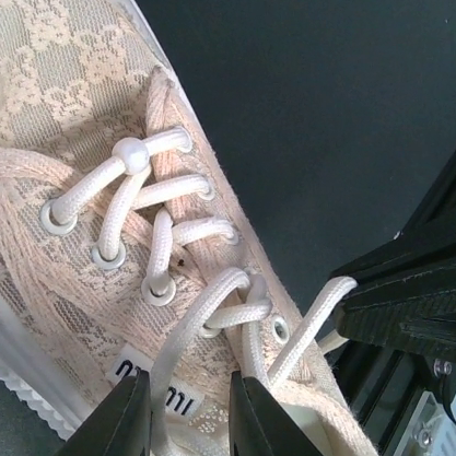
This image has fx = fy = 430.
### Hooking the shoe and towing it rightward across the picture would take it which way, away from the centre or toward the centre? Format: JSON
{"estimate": "toward the centre"}

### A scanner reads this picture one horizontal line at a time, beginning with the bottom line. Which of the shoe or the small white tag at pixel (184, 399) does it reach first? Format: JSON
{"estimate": "the small white tag"}

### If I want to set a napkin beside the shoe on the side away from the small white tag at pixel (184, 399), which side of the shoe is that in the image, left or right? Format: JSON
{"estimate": "left"}

